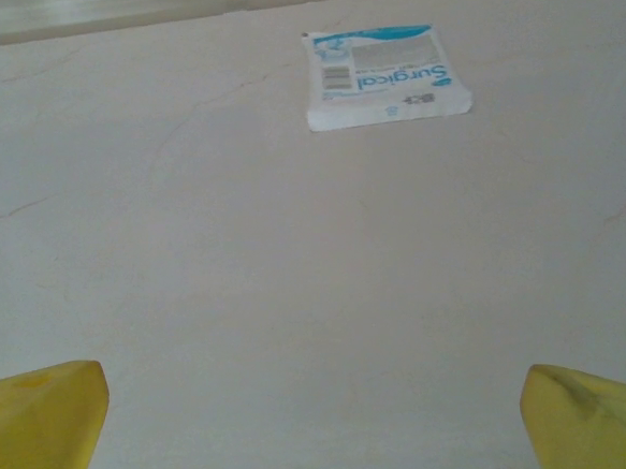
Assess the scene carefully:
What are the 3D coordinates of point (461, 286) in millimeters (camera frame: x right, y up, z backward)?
(64, -22, -183)

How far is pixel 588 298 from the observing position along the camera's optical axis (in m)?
0.172

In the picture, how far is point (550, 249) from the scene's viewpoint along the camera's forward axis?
18.8cm

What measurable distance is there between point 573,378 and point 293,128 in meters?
0.212

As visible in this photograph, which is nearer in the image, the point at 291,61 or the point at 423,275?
the point at 423,275

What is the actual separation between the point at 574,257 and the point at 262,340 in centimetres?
14.1

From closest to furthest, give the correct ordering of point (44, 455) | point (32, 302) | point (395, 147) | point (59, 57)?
point (44, 455) < point (32, 302) < point (395, 147) < point (59, 57)

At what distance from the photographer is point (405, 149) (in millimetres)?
237

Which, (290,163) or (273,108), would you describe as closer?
(290,163)

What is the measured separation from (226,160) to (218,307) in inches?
3.88

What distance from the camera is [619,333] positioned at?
16.3 cm

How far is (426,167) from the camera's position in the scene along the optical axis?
0.227 metres

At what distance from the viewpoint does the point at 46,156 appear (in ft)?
0.907

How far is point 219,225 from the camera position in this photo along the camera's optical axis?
0.220m

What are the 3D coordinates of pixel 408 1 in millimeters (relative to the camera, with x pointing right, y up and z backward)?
(79, 193, -346)

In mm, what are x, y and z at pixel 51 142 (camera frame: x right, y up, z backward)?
(-180, 63, -286)

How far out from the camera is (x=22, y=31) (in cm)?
41.9

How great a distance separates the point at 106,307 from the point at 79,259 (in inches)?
1.51

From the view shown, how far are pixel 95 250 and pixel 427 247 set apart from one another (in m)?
0.170

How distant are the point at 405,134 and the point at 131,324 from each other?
0.177 meters

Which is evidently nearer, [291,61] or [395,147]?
[395,147]

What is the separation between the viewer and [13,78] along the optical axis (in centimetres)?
34.9

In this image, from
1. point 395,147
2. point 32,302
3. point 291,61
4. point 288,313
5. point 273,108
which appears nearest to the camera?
point 288,313
